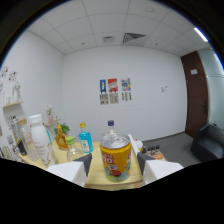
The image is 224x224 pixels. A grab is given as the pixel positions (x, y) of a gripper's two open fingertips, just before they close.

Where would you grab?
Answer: [[95, 154], [136, 150]]

